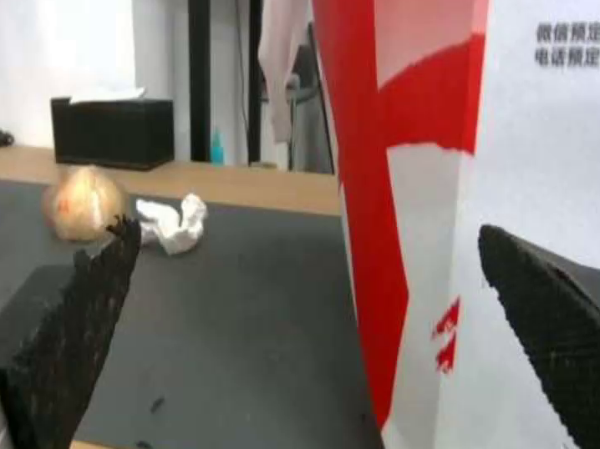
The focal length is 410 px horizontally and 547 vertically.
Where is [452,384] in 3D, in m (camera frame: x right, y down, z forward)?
(0.062, 0.049, 0.167)

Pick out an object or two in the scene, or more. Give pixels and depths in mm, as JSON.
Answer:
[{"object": "black tissue box", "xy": [114, 132], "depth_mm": 797}, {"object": "red-and-white takeout bag", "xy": [528, 142], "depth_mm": 151}, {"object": "crumpled white tissue", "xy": [173, 222], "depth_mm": 429}]

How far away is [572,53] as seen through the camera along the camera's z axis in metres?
0.14

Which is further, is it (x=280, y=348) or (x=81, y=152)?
(x=81, y=152)

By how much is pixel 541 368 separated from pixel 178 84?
1111 millimetres

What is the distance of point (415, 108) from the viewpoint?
0.16 meters

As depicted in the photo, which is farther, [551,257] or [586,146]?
[586,146]

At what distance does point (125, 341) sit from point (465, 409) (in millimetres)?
240

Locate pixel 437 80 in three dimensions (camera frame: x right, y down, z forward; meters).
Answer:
(0.052, -0.041, 0.157)

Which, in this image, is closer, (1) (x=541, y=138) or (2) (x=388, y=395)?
(1) (x=541, y=138)

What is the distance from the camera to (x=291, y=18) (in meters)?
0.24

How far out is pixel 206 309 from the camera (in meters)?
0.35

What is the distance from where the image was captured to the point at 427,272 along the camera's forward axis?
6.67 inches

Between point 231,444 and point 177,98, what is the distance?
38.48 inches

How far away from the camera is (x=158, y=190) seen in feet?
2.12

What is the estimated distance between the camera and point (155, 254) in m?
0.43

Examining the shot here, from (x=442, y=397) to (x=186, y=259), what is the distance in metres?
0.32

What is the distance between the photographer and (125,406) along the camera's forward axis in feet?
0.81
